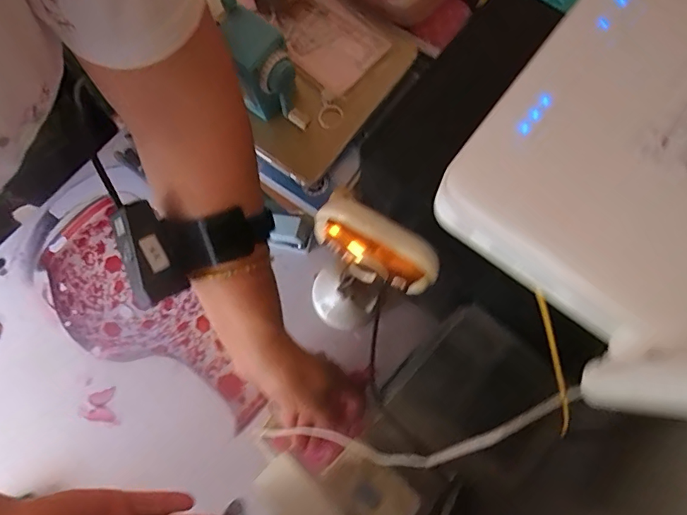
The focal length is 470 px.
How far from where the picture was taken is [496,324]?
31.5cm

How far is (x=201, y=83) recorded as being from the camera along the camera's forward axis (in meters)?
0.321

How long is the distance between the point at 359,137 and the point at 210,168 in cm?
16.6

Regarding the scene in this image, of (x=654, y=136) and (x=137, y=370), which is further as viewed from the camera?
(x=137, y=370)

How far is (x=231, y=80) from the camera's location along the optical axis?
1.099 feet

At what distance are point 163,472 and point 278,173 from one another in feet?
0.982

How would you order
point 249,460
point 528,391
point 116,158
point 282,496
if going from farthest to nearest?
point 116,158
point 249,460
point 282,496
point 528,391

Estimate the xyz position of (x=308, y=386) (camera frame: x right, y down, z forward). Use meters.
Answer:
(-0.027, 0.101, 0.359)

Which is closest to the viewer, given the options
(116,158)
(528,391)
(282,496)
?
(528,391)

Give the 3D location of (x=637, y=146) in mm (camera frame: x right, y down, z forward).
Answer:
(134, -51, 210)

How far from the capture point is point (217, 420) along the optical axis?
1.467ft

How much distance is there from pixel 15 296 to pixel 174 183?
28.0cm

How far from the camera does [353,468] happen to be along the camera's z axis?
1.292 feet

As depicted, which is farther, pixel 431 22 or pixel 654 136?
pixel 431 22

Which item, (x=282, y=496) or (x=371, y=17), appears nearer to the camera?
(x=282, y=496)

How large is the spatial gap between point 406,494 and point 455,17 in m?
0.462

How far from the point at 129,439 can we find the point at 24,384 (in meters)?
0.117

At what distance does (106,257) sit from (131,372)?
0.127 m

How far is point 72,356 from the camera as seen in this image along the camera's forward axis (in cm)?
46.4

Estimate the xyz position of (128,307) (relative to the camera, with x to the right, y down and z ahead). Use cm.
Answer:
(-21.9, 5.2, 48.0)

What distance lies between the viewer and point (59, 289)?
0.488 metres

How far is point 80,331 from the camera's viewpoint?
0.472 m

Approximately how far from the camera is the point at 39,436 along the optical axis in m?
0.439
